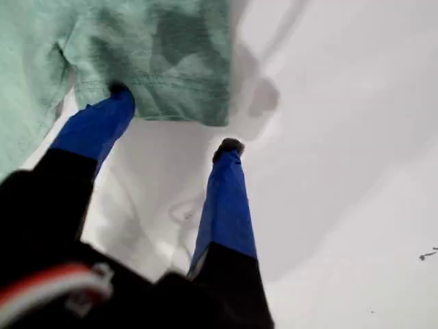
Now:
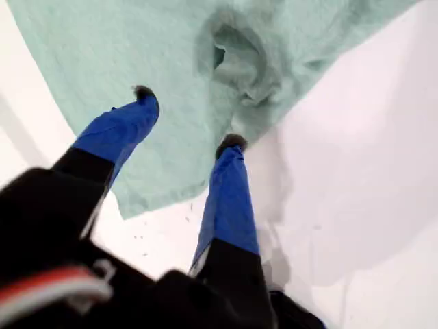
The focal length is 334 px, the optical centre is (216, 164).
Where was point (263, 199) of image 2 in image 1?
[114, 164]
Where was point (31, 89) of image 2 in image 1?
out of view
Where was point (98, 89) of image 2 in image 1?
out of view
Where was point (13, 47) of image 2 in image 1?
out of view
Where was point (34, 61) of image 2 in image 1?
out of view
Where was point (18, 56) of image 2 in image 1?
out of view
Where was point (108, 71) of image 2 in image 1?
out of view
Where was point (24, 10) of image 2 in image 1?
out of view
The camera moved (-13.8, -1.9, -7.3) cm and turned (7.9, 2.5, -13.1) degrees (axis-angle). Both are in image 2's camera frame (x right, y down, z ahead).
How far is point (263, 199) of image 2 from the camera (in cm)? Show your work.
Match in image 1: (114, 164)
Lens distortion: small
Without the rotation = (114, 164) rotated by (-7.9, -2.5, 13.1) degrees = (95, 185)
Shift in x = 95 − 263 = -168 px
Pixels from centre = 95 − 216 = -121 px
Depth = (focal length × move right − pixels from centre × move ahead) / shift = (334 × (-13.8) − (-121) × (-7.3)) / (-168) = (-4609.2 − 883.3) / (-168) = -5492.5 / (-168) = 32.7 cm
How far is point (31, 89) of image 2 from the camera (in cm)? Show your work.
Match in image 1: out of view, so can't triangulate
Depth ≈ 34.9 cm
